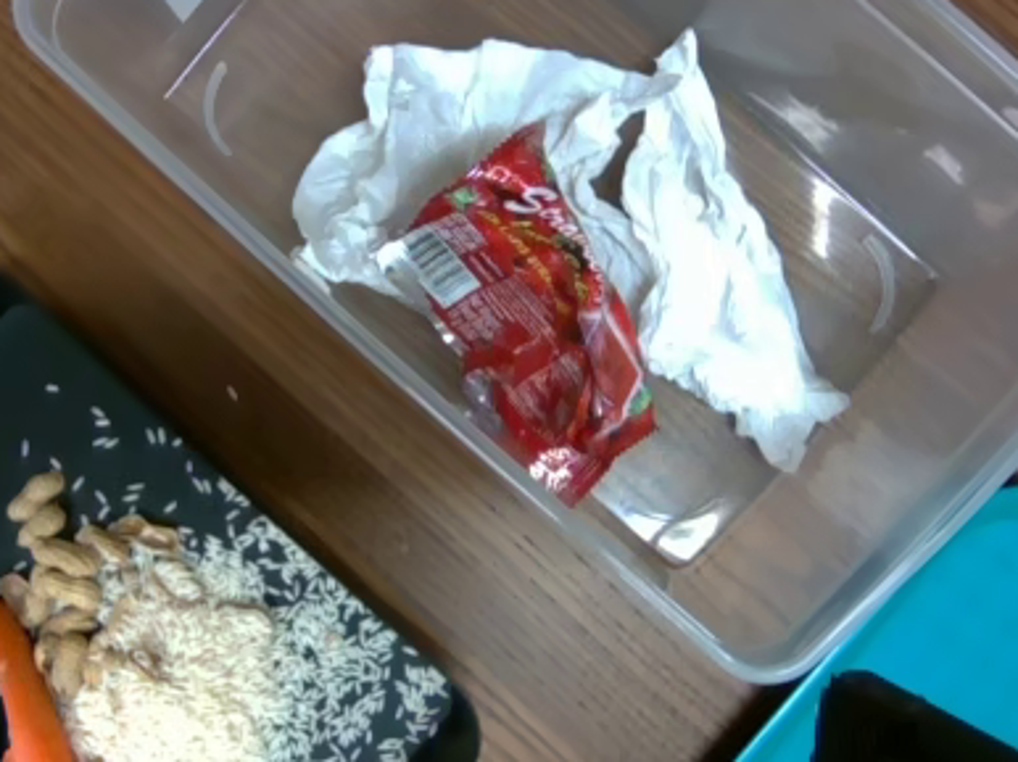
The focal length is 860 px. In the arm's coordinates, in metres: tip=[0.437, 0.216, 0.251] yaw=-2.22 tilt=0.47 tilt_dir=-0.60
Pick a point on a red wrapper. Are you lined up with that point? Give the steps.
Red wrapper: pixel (539, 328)
Where the gripper would land: (427, 494)
Offset right in the image ≈ 0.041 m
Offset up in the image ≈ 0.064 m
Image right, in the arm's axes = (cos(yaw), sin(yaw)) = (cos(-2.22), sin(-2.22)) = (-0.605, -0.797)
Image up, in the arm's axes = (-sin(yaw), cos(yaw)) = (0.797, -0.605)
Move = offset right × image right + offset up × image up = 0.041 × (-0.605, -0.797) + 0.064 × (0.797, -0.605) = (0.026, -0.071) m
Goal = tip + move = (0.437, 0.216) + (0.026, -0.071) = (0.463, 0.145) m
Distance to move = √(0.026² + (-0.071)²) = 0.076 m
Lined up (within 0.02 m)? 0.076 ≥ 0.02, so no
